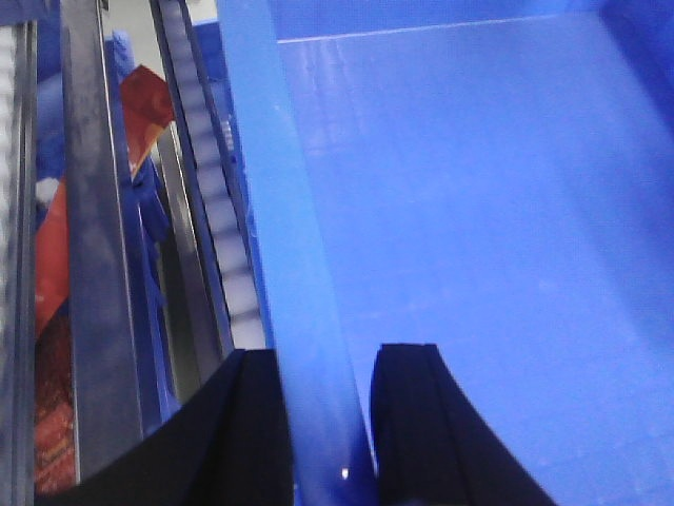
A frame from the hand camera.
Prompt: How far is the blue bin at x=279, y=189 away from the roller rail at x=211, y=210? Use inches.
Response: Roughly 12 in.

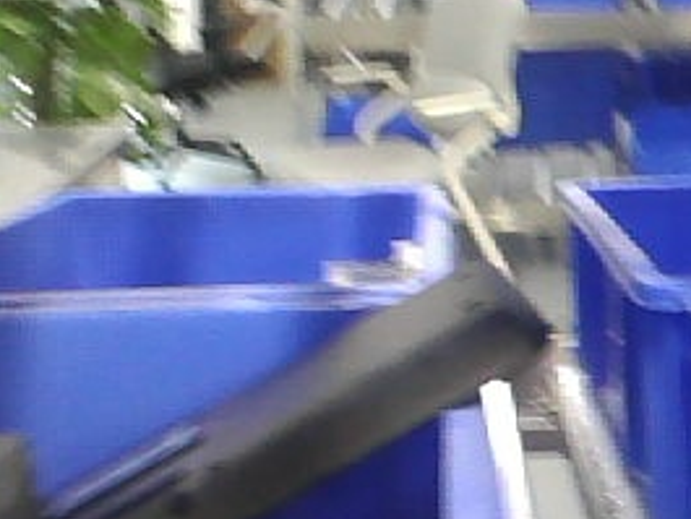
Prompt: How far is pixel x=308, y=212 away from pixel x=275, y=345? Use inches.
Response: Roughly 15 in.

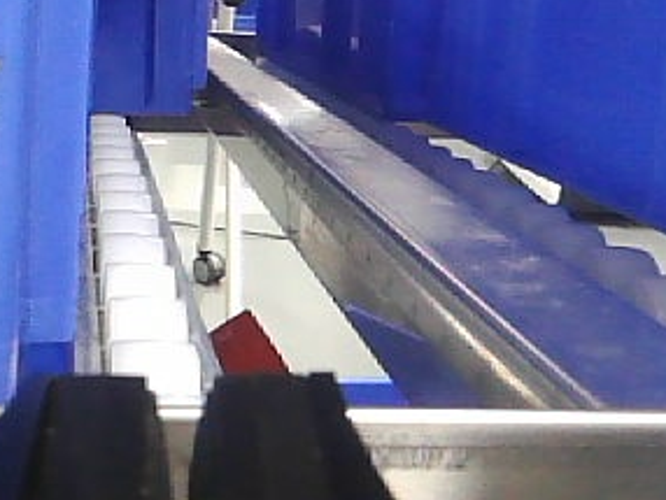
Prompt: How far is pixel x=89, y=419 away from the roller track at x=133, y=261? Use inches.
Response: Roughly 11 in.

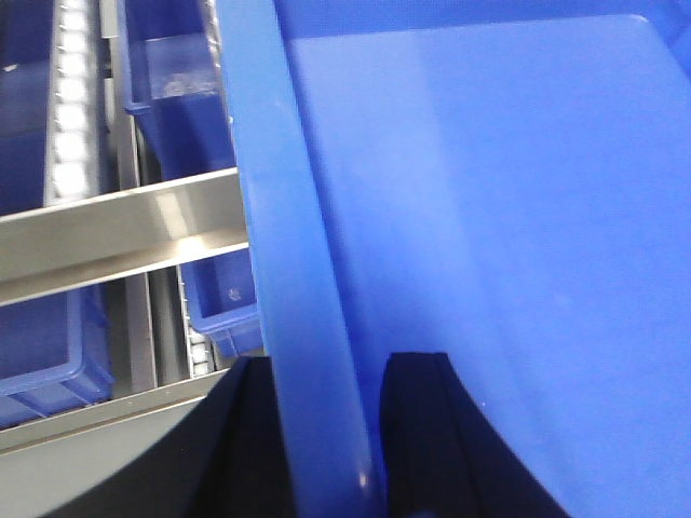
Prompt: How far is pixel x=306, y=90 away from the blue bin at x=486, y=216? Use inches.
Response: Roughly 5 in.

